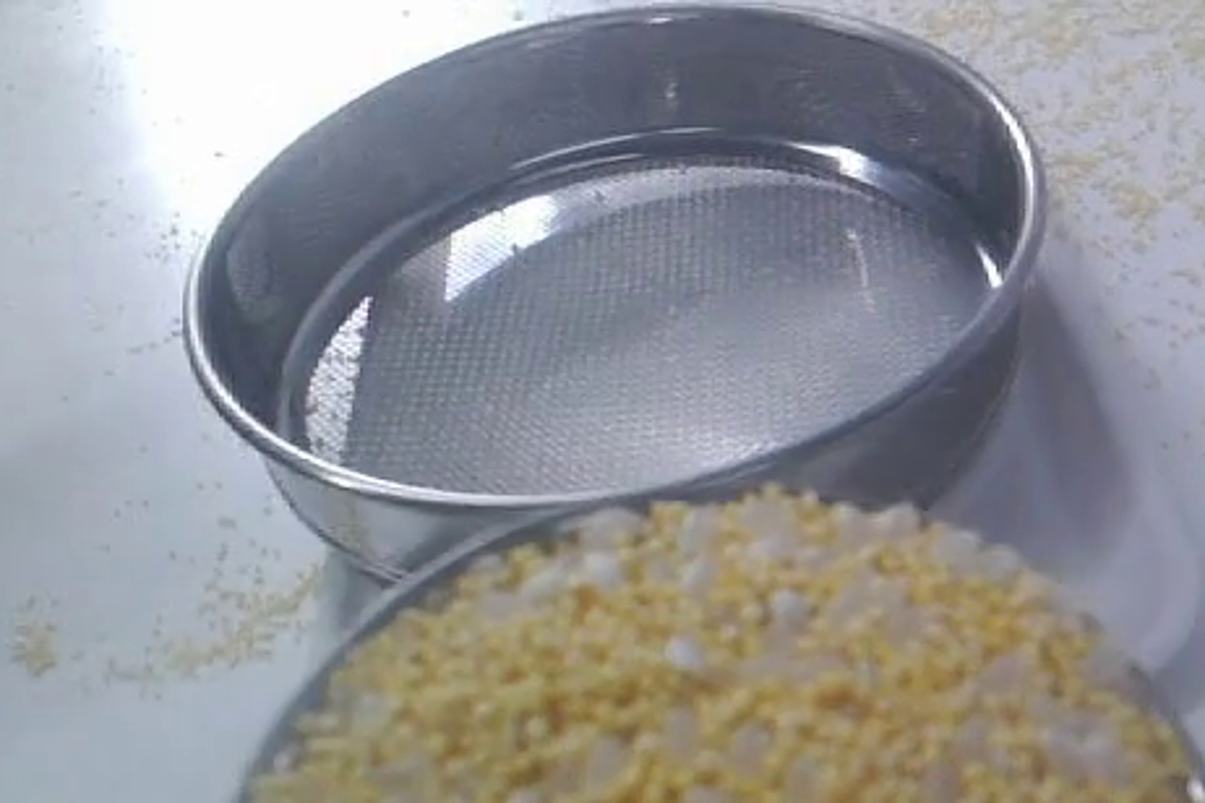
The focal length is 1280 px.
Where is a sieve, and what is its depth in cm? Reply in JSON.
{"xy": [640, 248], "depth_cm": 40.2}
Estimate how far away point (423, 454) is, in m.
0.353
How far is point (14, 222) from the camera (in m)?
0.499
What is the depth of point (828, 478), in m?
0.263
